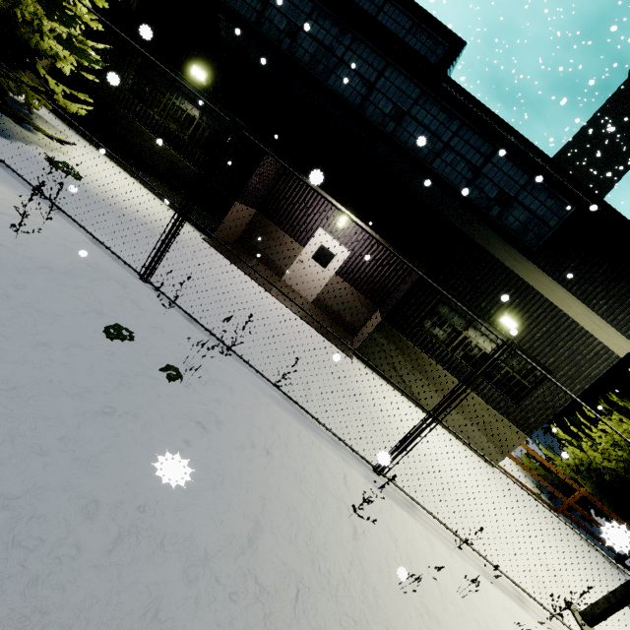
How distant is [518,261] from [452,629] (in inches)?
342

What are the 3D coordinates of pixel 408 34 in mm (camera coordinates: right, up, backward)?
(3315, 9981, -11227)

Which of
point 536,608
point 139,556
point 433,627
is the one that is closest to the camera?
point 139,556

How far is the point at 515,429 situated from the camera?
1005 centimetres

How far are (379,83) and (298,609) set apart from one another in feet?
37.0

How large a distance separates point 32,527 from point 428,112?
11.1 metres

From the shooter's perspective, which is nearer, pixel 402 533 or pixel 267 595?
pixel 267 595

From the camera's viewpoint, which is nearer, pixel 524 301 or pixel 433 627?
pixel 433 627

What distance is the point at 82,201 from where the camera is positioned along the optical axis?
6605mm

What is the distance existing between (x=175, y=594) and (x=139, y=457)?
45.5 inches

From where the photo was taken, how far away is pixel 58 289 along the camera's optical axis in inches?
160

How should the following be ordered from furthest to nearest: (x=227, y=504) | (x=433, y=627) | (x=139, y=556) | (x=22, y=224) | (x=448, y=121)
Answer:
1. (x=448, y=121)
2. (x=22, y=224)
3. (x=433, y=627)
4. (x=227, y=504)
5. (x=139, y=556)

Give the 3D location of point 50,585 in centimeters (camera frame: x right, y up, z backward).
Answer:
(-165, -168, -196)

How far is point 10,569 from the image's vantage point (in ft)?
6.25

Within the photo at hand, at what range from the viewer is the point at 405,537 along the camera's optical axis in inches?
179

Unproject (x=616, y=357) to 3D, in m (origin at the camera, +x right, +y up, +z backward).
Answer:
(8.81, -1.25, -9.20)

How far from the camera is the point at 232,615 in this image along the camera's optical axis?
244 cm

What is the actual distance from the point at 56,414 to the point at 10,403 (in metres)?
0.34

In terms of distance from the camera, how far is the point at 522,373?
9.84 meters

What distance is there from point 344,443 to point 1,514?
4.36 metres

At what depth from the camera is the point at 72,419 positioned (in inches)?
112

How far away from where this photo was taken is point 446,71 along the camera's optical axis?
11133 millimetres
